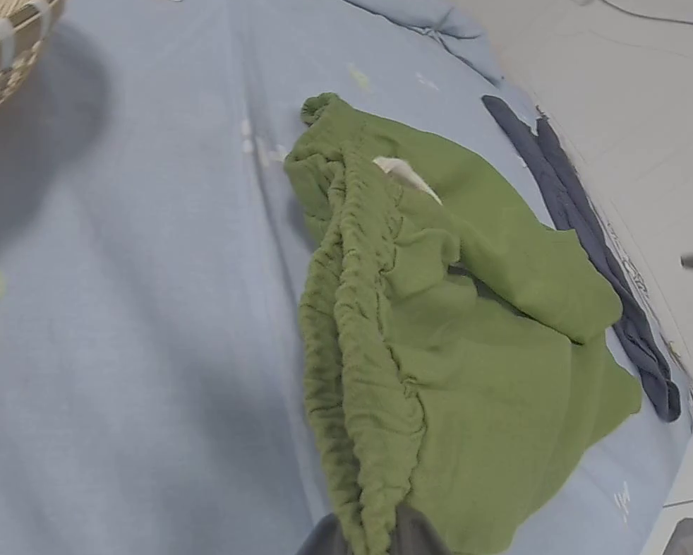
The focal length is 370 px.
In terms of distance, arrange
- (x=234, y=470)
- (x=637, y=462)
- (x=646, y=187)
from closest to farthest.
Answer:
1. (x=234, y=470)
2. (x=637, y=462)
3. (x=646, y=187)

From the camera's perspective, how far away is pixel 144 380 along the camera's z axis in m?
0.131

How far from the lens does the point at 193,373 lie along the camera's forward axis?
143 millimetres

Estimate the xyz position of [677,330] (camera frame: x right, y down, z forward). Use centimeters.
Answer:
(82.3, 10.6, 69.6)

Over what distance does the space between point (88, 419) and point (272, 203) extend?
0.152m

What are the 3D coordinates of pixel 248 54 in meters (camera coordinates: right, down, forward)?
(-0.089, -0.202, 0.303)

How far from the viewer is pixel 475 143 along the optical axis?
509 millimetres

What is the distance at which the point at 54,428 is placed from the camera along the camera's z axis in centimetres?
10.3

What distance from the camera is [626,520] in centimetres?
25.4

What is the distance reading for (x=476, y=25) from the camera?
32.70 inches

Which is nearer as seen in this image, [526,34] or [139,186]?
[139,186]

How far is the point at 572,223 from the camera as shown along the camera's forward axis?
58.7cm

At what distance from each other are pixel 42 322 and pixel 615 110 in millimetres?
1284

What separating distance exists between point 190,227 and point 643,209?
108.3 centimetres

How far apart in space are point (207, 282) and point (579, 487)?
318 millimetres

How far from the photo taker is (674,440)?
443 millimetres

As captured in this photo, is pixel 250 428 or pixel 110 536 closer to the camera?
pixel 110 536

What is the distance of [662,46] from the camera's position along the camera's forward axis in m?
0.743

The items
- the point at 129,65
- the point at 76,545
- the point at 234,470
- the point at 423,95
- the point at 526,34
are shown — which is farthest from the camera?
the point at 526,34

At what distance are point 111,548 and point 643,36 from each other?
144.0cm

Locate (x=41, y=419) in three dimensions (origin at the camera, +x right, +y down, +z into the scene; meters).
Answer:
(-0.110, 0.046, 0.102)

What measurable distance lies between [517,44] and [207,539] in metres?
1.596

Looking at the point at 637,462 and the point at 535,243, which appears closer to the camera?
the point at 535,243
